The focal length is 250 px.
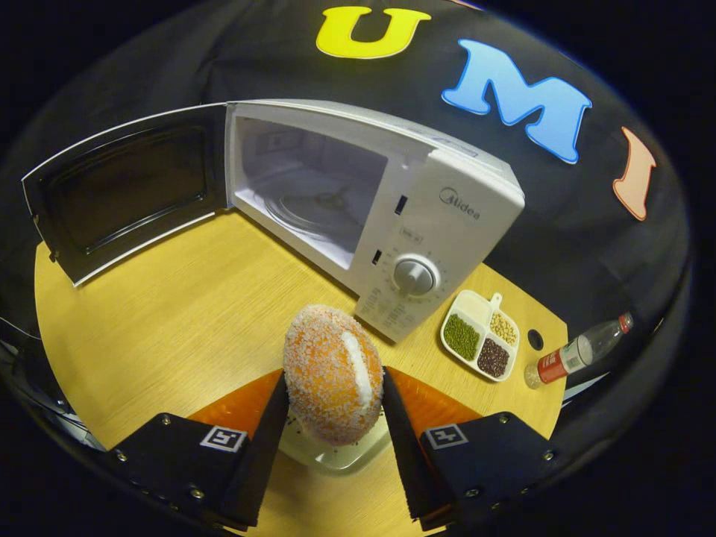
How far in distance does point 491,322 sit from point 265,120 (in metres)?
0.444

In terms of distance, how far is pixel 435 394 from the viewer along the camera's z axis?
0.102 metres

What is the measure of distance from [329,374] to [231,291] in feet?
0.729

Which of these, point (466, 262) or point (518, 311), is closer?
point (466, 262)

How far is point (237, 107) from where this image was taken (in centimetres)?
22.8

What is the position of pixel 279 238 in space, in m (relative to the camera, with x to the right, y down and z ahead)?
(-0.122, -0.054, 0.356)

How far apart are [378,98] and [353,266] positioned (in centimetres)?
44.4

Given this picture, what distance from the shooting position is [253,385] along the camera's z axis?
10.8 centimetres

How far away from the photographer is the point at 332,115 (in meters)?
0.176

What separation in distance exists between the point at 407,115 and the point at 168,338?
602mm

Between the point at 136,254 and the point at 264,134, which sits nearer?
the point at 136,254

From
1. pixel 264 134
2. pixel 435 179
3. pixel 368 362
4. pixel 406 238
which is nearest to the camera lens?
pixel 368 362

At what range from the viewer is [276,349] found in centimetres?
23.6

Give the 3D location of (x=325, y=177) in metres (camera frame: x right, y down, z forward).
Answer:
(-0.061, -0.208, 0.443)

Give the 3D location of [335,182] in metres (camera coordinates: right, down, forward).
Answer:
(-0.041, -0.190, 0.435)

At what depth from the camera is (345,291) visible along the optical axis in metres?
0.318

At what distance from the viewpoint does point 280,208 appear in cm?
34.0

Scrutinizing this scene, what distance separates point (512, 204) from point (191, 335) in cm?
33.2

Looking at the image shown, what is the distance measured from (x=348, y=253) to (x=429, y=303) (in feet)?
0.445

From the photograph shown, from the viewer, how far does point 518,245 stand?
439 millimetres

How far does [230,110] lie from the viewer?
235 mm

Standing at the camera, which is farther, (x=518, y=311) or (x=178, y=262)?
(x=518, y=311)

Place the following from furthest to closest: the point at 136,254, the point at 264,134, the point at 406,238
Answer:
the point at 264,134
the point at 136,254
the point at 406,238
